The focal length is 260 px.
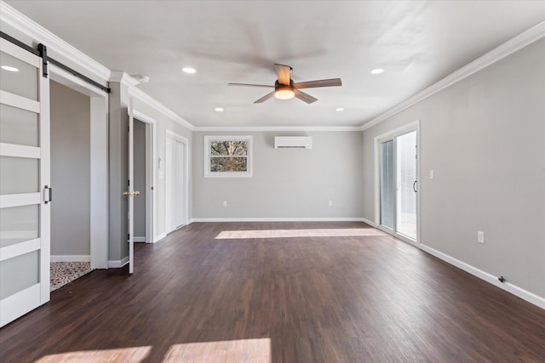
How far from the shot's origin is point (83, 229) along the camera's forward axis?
3482 mm

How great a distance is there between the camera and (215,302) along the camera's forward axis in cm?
238

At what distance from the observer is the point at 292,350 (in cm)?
170

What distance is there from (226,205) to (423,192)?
4444 mm

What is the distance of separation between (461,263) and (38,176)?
461 cm

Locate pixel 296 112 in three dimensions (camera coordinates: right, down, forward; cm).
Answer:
(49, -138, 524)

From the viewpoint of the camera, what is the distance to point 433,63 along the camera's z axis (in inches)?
119

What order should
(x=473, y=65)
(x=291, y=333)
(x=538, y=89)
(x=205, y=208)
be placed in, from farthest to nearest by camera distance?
(x=205, y=208) > (x=473, y=65) > (x=538, y=89) > (x=291, y=333)

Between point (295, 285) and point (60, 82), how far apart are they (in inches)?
128

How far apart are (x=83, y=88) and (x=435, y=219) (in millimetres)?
4830

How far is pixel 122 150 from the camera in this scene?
3.35m

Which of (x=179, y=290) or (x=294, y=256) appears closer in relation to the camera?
(x=179, y=290)

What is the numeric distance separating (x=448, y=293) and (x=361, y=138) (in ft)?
15.8

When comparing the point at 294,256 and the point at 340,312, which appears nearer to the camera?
the point at 340,312

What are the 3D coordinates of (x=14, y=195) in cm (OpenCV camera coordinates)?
(-203, 11, 206)

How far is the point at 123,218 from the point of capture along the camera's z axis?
339cm

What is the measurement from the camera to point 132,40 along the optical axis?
8.20 feet

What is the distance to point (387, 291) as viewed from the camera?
260 centimetres

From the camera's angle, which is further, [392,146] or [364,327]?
[392,146]

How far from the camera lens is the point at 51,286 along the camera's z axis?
2.71m

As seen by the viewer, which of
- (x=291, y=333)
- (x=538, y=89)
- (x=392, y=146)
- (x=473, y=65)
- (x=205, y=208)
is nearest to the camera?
(x=291, y=333)

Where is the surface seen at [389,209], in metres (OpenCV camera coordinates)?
(2.46, 0.59, 5.49)

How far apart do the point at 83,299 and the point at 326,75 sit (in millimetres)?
3591
